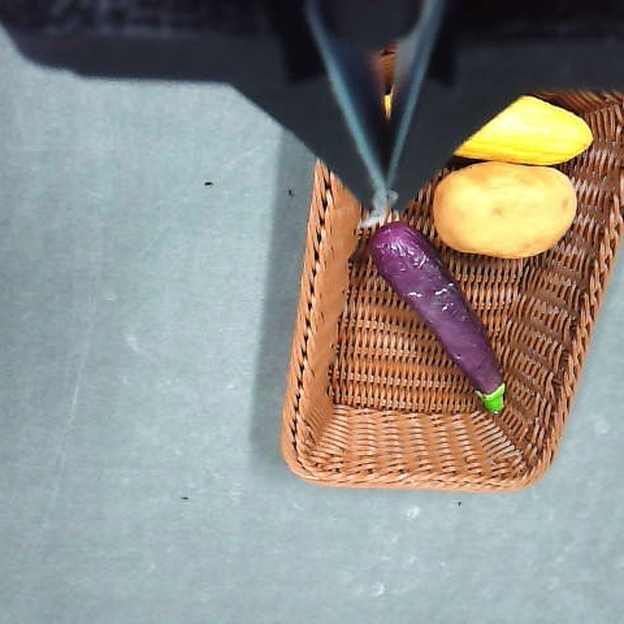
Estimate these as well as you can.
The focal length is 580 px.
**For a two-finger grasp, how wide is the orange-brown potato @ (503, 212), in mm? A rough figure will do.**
56

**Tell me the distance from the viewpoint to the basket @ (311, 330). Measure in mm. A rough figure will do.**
359

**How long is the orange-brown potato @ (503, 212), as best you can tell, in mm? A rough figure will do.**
86

